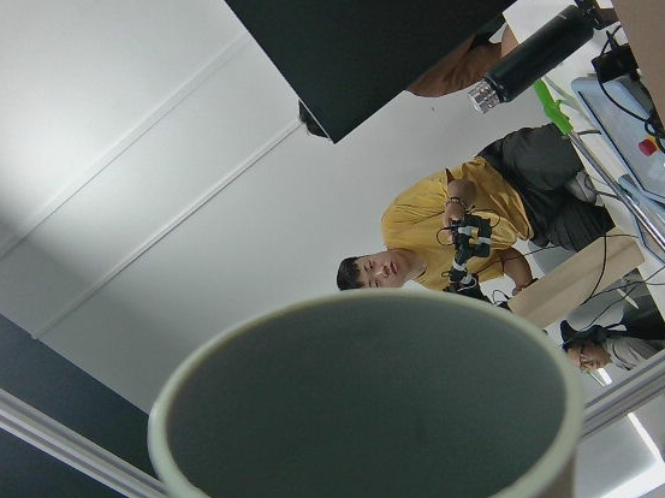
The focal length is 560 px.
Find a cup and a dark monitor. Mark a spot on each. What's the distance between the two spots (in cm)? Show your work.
Cup: pixel (387, 414), depth: about 14.7 cm
Dark monitor: pixel (350, 33), depth: about 67.1 cm
Difference across the image: about 30.7 cm
Depth difference = 67.1 - 14.7 = 52.4 cm
Distance = sqrt(difference across the image^2 + depth difference^2) = sqrt(30.7^2 + 52.4^2) = 60.7 cm
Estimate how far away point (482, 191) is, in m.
2.036
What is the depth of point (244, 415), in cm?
13.5
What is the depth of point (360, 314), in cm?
14.2
